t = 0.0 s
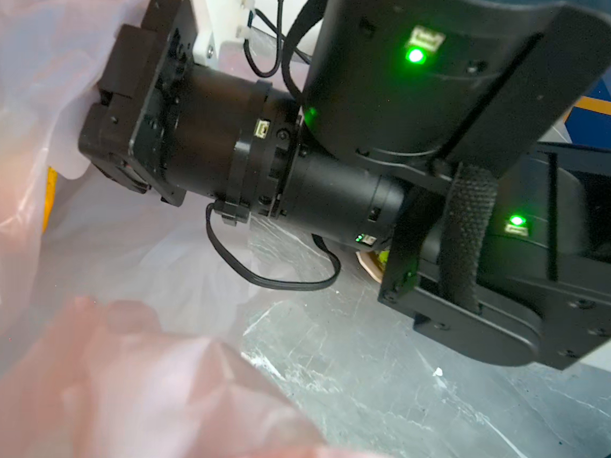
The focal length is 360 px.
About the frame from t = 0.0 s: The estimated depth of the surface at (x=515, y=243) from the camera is 0.125 meters.
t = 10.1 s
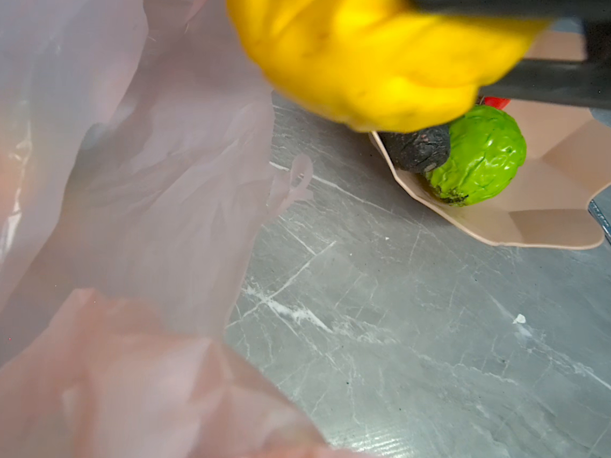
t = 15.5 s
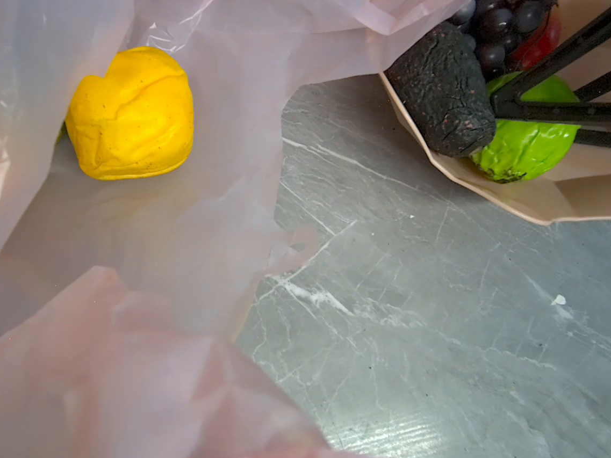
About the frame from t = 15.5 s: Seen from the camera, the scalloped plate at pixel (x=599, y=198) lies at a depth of 0.303 meters.
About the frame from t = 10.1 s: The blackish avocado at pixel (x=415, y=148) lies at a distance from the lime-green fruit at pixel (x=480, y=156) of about 0.050 meters.
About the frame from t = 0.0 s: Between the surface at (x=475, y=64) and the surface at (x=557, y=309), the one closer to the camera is the surface at (x=475, y=64).
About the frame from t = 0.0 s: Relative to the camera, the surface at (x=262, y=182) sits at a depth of 0.140 meters.
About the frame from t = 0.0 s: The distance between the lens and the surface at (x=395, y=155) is 0.114 meters.
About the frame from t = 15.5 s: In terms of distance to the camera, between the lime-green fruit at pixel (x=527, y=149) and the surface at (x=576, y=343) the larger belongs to the surface at (x=576, y=343).
